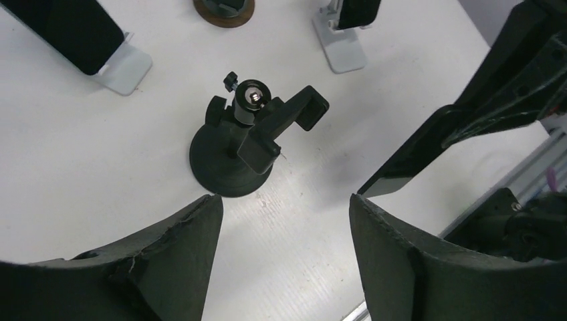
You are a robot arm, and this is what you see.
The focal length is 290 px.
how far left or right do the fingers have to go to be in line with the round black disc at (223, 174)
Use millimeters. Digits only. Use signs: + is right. -81
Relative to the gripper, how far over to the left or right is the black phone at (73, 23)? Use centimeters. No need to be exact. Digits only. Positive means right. -22
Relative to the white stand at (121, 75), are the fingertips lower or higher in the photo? lower
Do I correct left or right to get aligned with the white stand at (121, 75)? left
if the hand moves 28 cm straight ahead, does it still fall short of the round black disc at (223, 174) no
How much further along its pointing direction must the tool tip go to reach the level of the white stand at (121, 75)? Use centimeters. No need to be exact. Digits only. 25
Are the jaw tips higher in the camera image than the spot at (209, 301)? yes
